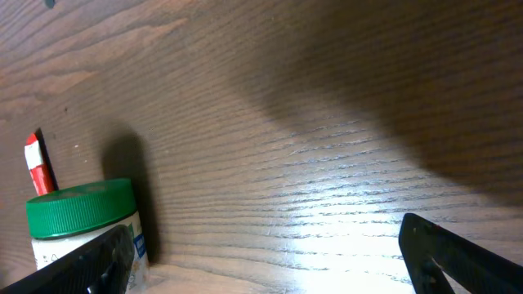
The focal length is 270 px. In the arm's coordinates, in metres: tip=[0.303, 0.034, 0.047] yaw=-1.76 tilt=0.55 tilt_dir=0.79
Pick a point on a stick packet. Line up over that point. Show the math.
Stick packet: at (37, 163)
Going straight down, the gripper lands at: (308, 195)
Gap right in the picture ≈ -0.288 m
Gap up in the picture ≈ -0.009 m (as if seen from straight overhead; perspective puts the point's pixel above the landing spot)
Picture right, in the arm's axes = (cos(yaw), sin(yaw)) = (cos(-1.76), sin(-1.76)) = (-0.188, -0.982)
Picture up, in the arm's axes = (-sin(yaw), cos(yaw)) = (0.982, -0.188)
Move = gap right × picture right + gap up × picture up = -0.288 × (-0.188, -0.982) + (-0.009) × (0.982, -0.188) = (0.045, 0.285) m
New position = tip + move = (0.303, 0.034) + (0.045, 0.285) = (0.348, 0.319) m
Distance to move = √(0.045² + 0.285²) = 0.289 m
Lined up before the move (within 0.02 m)? 0.289 ≥ 0.02, so no
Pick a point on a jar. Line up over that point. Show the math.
Jar: at (82, 216)
Going straight down, the gripper lands at: (308, 195)
Gap right in the picture ≈ -0.134 m
Gap up in the picture ≈ -0.022 m
Picture right, in the arm's axes = (cos(yaw), sin(yaw)) = (cos(-1.76), sin(-1.76)) = (-0.188, -0.982)
Picture up, in the arm's axes = (-sin(yaw), cos(yaw)) = (0.982, -0.188)
Move = gap right × picture right + gap up × picture up = -0.134 × (-0.188, -0.982) + (-0.022) × (0.982, -0.188) = (0.004, 0.136) m
New position = tip + move = (0.303, 0.034) + (0.004, 0.136) = (0.307, 0.170) m
Distance to move = √(0.004² + 0.136²) = 0.136 m
Lined up before the move (within 0.02 m)? 0.136 ≥ 0.02, so no
